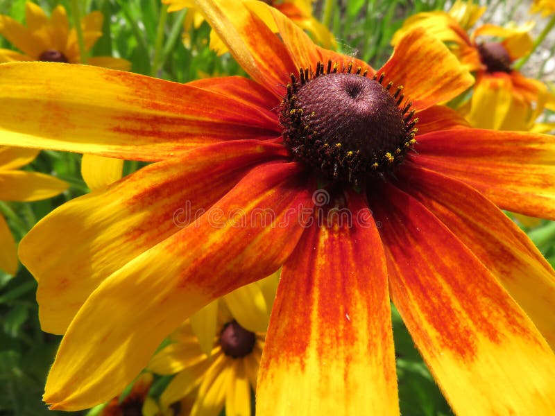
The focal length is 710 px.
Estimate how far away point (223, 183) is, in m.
0.105
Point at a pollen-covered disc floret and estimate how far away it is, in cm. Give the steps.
Position in the image: (346, 123)
Opposite edges: (282, 103), (414, 142)
Size in the image = √((414 − 282)² + (142 − 103)²) = 138 px
Actual size ≈ 2.1 cm
Distance = focal length × actual size / size in the image = 710 × 2.1 / 138 = 10.8 cm
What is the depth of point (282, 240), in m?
0.099
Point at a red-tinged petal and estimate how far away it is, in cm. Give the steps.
Position in the image: (177, 285)
Opposite edges: (44, 397), (302, 179)
Size in the image = √((302 − 44)² + (397 − 179)²) = 338 px
Actual size ≈ 4.3 cm
Distance = focal length × actual size / size in the image = 710 × 4.3 / 338 = 9.0 cm
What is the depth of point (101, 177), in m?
0.121
